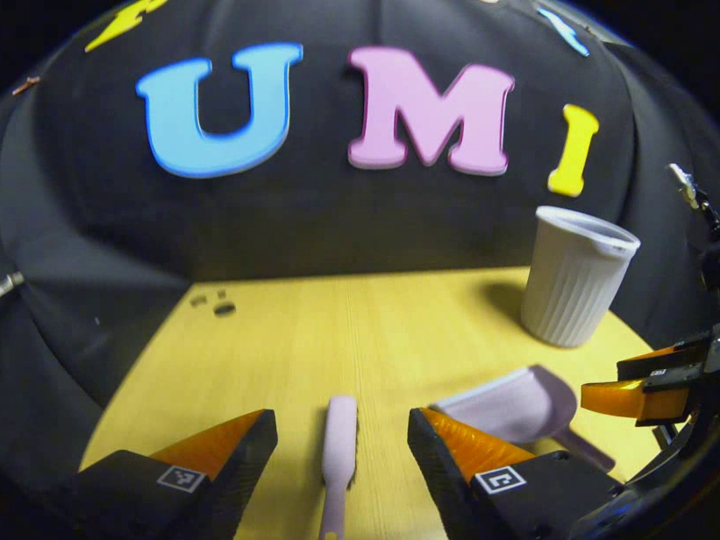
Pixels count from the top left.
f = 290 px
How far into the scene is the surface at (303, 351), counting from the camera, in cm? 47.6 cm.
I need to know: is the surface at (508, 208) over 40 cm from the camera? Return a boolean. True
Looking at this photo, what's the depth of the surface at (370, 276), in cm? 74.4 cm.
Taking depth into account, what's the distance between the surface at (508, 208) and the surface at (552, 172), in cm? 19.0 cm.
